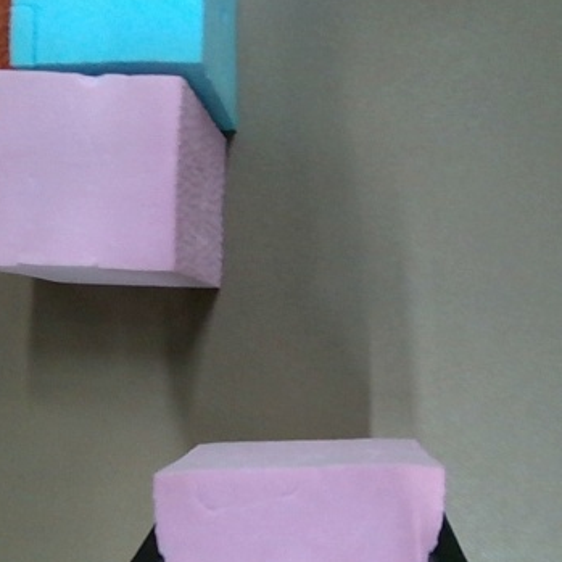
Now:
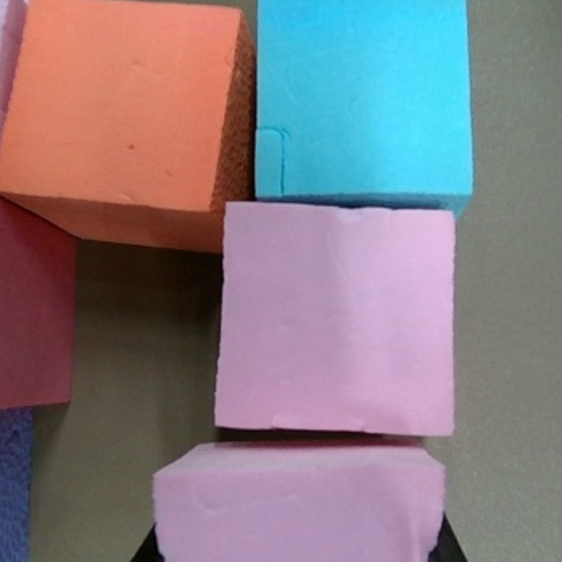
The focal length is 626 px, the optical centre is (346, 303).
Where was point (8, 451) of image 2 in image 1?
out of view
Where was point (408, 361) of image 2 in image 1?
[137, 207]
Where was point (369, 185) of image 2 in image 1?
[112, 55]
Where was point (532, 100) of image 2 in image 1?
out of view
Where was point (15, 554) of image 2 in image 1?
out of view
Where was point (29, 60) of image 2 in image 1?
out of view
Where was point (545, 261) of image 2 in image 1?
[332, 144]
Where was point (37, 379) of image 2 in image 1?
out of view
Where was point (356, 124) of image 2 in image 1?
out of view
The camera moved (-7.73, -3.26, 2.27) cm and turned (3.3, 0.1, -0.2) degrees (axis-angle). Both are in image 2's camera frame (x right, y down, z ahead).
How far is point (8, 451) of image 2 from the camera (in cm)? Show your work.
In image 1: out of view, so can't triangulate
Estimated depth: about 19.9 cm
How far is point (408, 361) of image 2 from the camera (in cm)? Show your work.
In image 1: (137, 207)
Lens distortion: small
Corrected for the turn = (137, 207) rotated by (-3.3, -0.1, 0.2) degrees = (138, 243)
Parallax in x = 138 - 408 = -270 px
Pixels from centre = 138 - 346 = -208 px
Depth = (focal length * move right - pixels from centre * move ahead) / parallax = (626 * (-7.73) - (-208) * 2.27) / (-270) = (-4838.98 - (-472.16)) / (-270) = -4366.82 / (-270) = 16.2 cm
